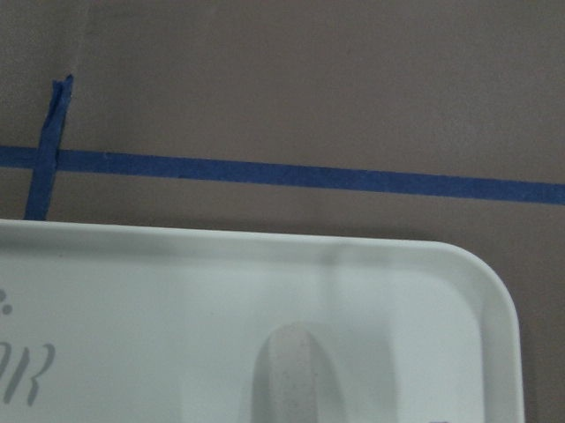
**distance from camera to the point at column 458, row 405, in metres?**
Roughly 0.17m.

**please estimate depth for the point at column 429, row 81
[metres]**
Roughly 0.20m.

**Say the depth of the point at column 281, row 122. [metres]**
Roughly 0.19m.

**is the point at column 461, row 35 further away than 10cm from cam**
Yep.

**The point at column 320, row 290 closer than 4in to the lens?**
Nope.

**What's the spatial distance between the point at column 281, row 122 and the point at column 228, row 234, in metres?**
Roughly 0.06m.

